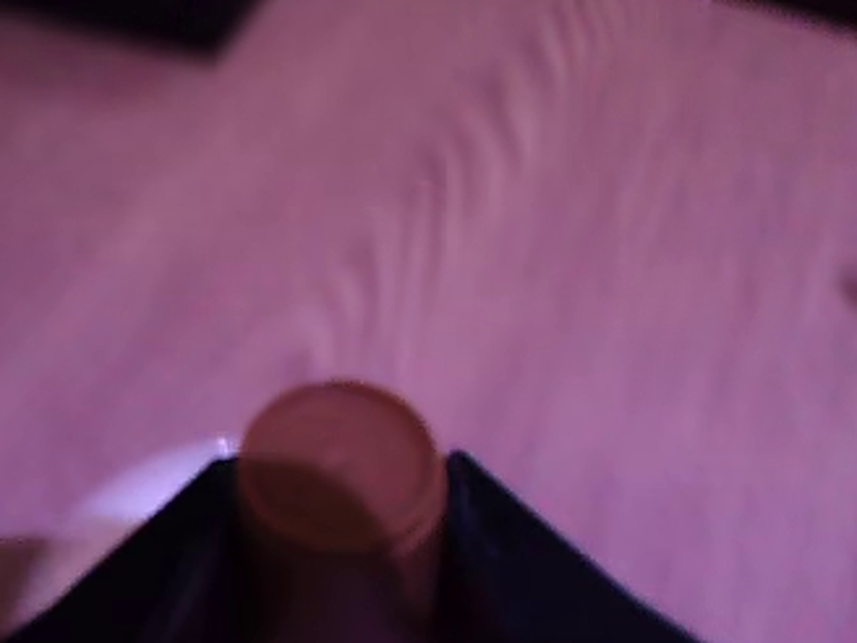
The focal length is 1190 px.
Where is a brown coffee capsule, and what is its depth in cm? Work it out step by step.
Location: (340, 477)
Endpoints: (246, 559), (437, 559)
Apparent size = 437 - 246 = 191 px
True size ≈ 1.7 cm
Depth = focal length * true size / apparent size = 1190 * 1.7 / 191 = 10.6 cm
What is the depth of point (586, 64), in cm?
40.5
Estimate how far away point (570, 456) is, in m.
0.303
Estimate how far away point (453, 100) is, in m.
0.390
